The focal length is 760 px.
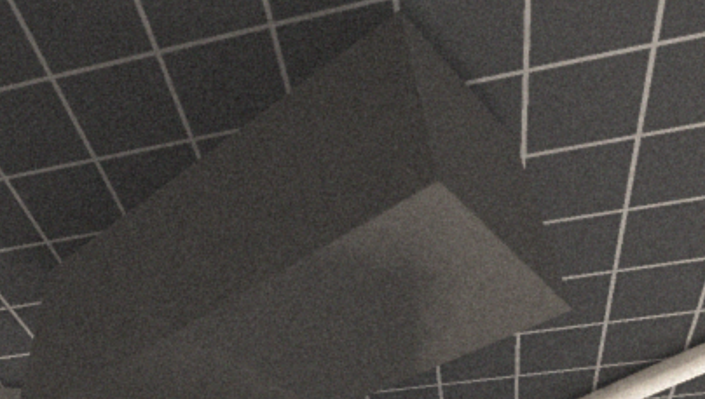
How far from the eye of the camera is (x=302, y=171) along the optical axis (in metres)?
0.111

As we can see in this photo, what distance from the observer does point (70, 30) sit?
0.372 feet

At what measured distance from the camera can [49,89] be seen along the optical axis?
120mm

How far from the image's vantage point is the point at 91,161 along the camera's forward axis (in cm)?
13.2

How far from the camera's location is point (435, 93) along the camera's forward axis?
0.111m

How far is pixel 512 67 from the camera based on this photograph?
128 mm

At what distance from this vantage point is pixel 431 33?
0.122 meters

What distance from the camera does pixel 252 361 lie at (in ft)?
0.382
